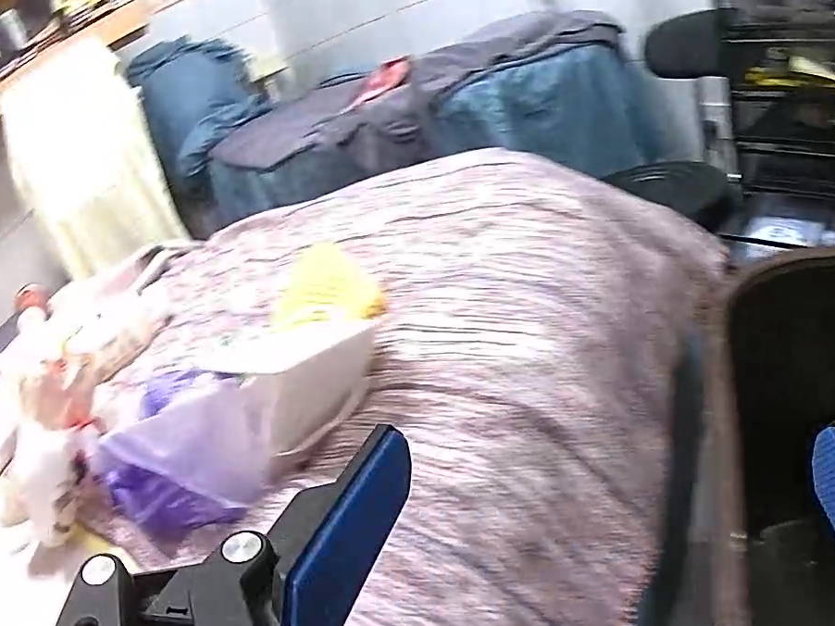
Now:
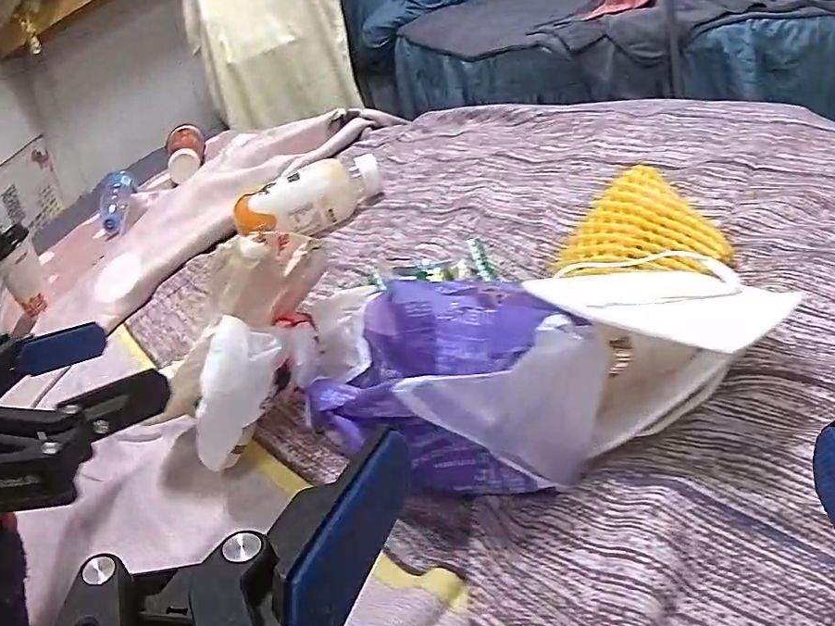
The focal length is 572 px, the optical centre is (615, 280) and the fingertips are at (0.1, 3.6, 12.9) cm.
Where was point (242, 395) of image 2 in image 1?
[43, 479]
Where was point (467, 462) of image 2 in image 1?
[183, 499]
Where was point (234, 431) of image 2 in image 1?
[50, 512]
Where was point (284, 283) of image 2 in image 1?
[67, 395]
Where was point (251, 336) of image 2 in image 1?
[45, 435]
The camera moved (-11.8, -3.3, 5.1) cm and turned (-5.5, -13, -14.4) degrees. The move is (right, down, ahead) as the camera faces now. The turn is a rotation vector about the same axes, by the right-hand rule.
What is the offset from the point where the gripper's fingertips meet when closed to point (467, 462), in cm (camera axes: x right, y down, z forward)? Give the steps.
Same point in image 1: (183, 499)
Lens distortion: too large to triangulate
Depth by eye ≈ 19.4 cm
Right of the camera ≈ -5.3 cm
Down from the camera ≈ 6.6 cm
Offset = (right, down, depth) - fingertips = (-5.3, 6.6, 19.4) - (0.1, 3.6, 12.9) = (-5.4, 3.0, 6.5) cm
If I closed now, would that point be between the fingertips? no
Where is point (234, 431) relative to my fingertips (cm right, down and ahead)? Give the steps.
Same point in image 1: (50, 512)
Lens distortion: too large to triangulate
Depth by eye ≈ 18.9 cm
Right of the camera ≈ -15.5 cm
Down from the camera ≈ 6.1 cm
Offset = (right, down, depth) - fingertips = (-15.5, 6.1, 18.9) - (0.1, 3.6, 12.9) = (-15.6, 2.5, 6.0) cm
If I closed now, would that point be between the fingertips? no
